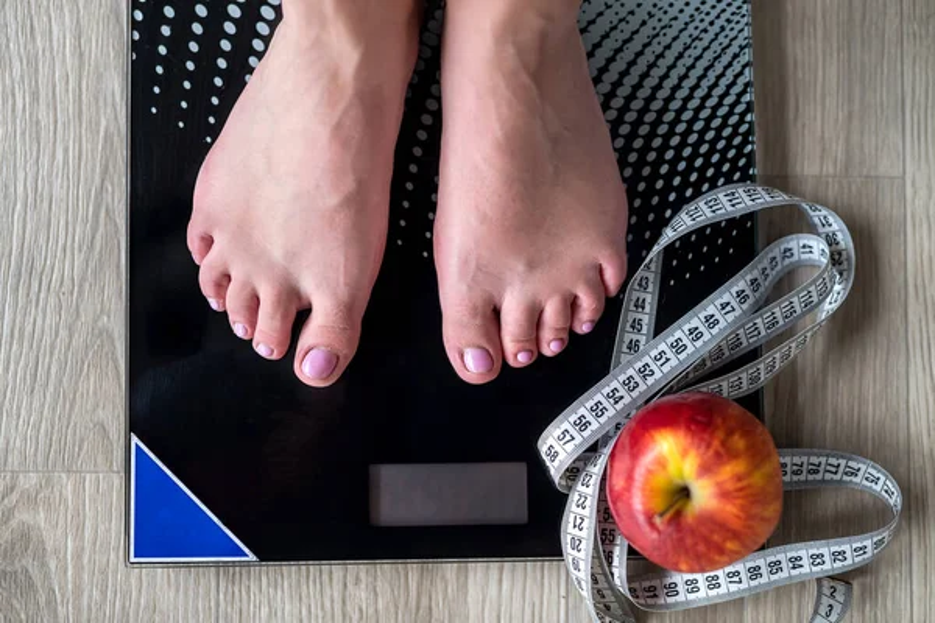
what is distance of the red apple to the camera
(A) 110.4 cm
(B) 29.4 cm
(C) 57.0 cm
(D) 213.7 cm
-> (C)
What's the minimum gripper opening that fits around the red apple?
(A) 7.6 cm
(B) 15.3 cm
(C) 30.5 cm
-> (A)
